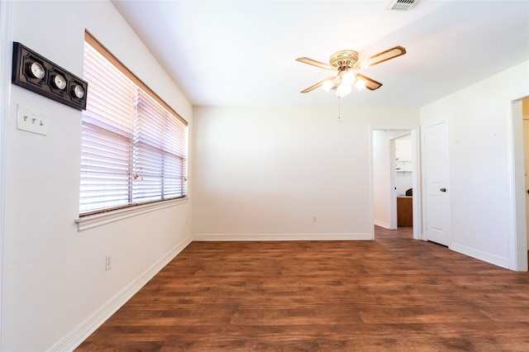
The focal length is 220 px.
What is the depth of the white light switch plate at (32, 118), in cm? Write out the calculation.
Endpoints: (16, 120), (47, 120)
True size ≈ 15.8 cm
Size in pixels = 47 - 16 = 31 px
Distance = focal length · true size / size in pixels = 220 · 15.8 / 31 = 112.1 cm
